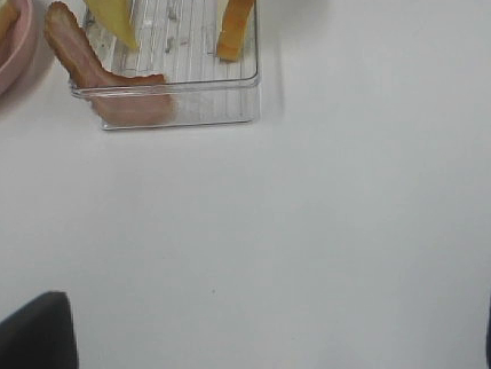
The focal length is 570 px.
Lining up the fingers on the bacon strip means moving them 0.13 meters left and 0.02 meters up.
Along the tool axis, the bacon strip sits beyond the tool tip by 0.30 meters.
